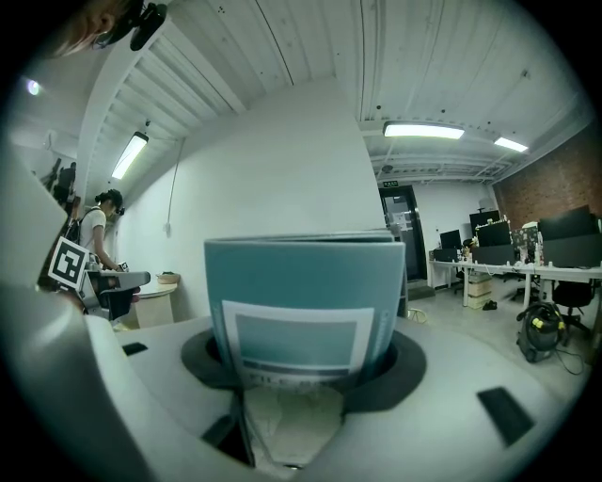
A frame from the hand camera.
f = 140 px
How much is the distance from the folder at (303, 299) to the spot at pixel (418, 249)? No need to be exact. Spell it out.
Three hundred ninety-six centimetres
How distant is the spot at pixel (220, 194) from the spot at pixel (308, 131)? No need to be exact. Spell it out.
Eighty-two centimetres
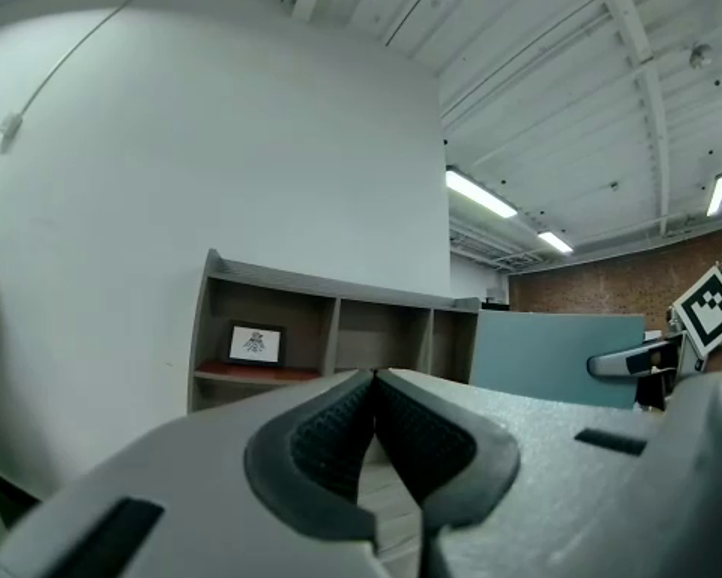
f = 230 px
How much is the distance from the shelf at (318, 338) to the spot at pixel (481, 276)? No need to be exact. Spell it out.
Five hundred twenty centimetres
How distant is the spot at pixel (162, 189) from the spot at pixel (425, 171)? No need to be exact. Spell it out.
One hundred one centimetres
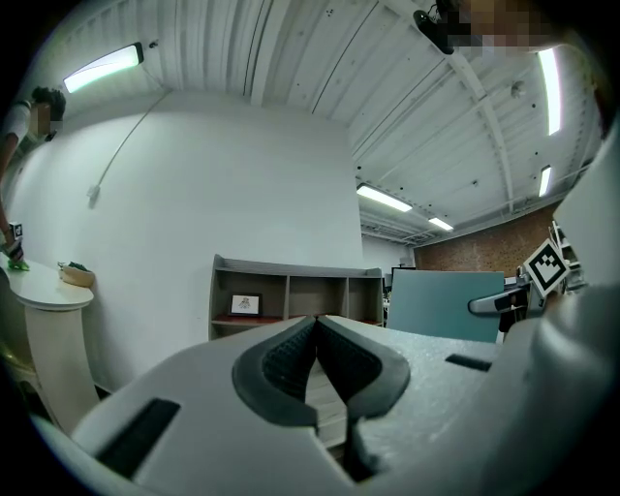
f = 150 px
How much is the distance from the spot at pixel (284, 191) to the shelf at (294, 296)? No need to be exact. Spell it out.
Sixty-two centimetres
How distant is the spot at pixel (364, 204) from the spot at pixel (401, 253)? No need to be exact. Spell it out.
Three hundred twenty-one centimetres
